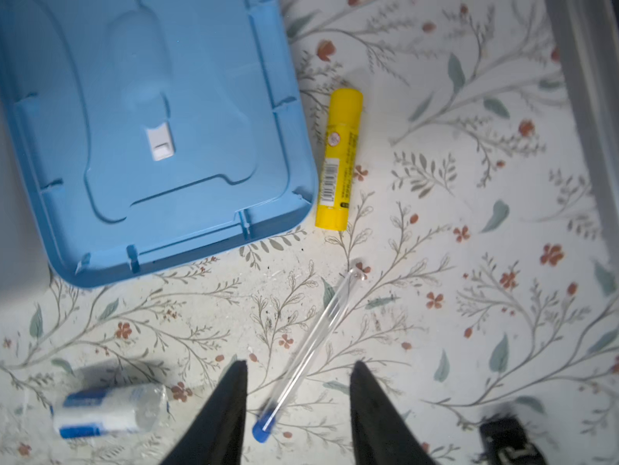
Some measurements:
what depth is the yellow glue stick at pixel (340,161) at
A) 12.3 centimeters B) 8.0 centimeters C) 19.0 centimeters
C

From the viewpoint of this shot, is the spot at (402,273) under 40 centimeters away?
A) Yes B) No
A

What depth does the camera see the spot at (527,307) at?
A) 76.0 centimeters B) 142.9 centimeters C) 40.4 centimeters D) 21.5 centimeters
D

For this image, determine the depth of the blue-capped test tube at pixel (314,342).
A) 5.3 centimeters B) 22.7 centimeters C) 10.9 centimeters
B

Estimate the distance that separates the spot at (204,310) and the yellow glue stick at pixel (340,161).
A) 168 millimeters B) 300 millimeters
A

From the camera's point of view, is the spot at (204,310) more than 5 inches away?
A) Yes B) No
A

